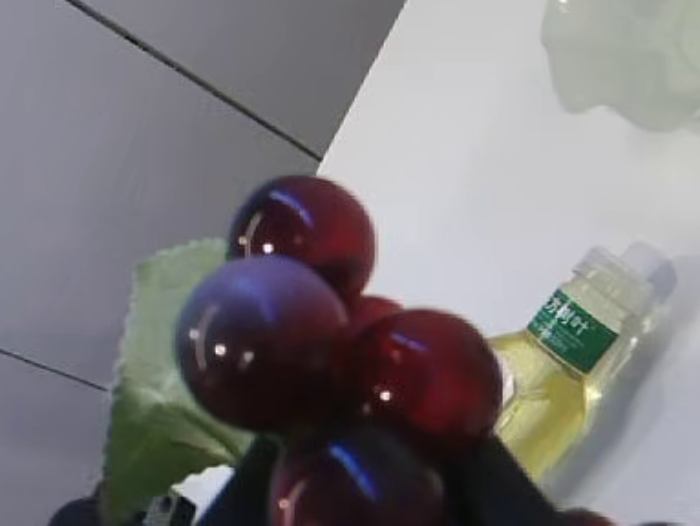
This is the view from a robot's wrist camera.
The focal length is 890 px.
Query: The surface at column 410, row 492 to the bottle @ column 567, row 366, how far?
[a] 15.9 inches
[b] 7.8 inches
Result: a
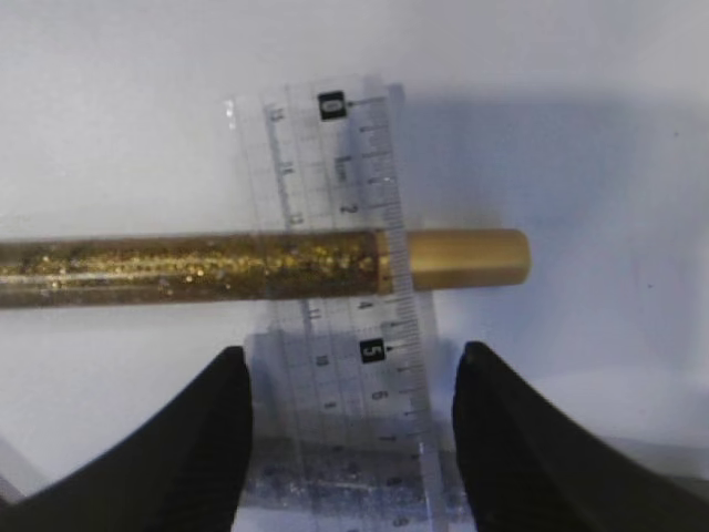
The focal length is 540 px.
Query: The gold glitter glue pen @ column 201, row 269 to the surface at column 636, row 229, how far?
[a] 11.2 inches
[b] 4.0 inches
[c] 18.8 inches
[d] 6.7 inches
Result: b
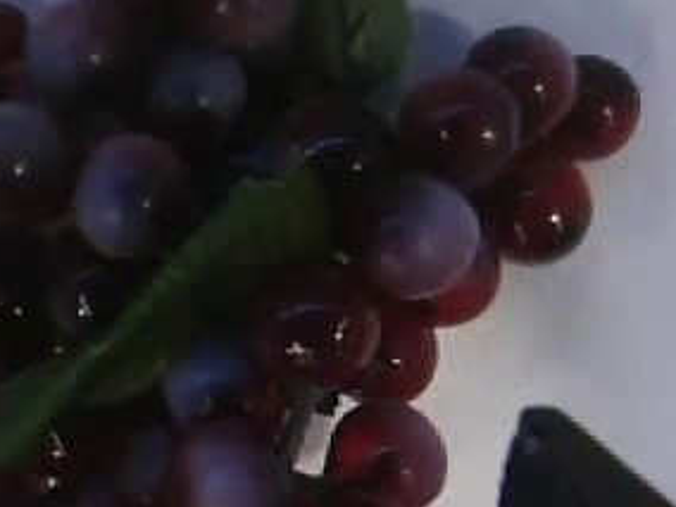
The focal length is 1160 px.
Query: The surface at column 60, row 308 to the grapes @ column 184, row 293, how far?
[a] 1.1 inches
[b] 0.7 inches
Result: a
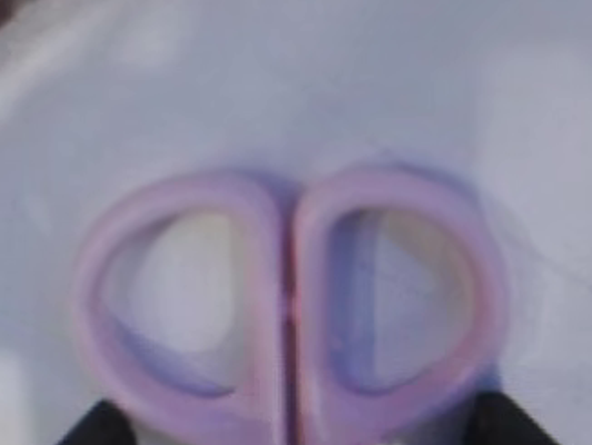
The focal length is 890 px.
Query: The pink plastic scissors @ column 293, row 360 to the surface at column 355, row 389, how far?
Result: 0.4 inches
